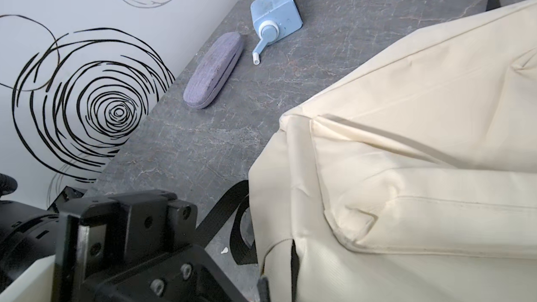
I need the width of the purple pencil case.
0.059 m
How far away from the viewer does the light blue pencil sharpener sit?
0.485 m
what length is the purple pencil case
0.159 m
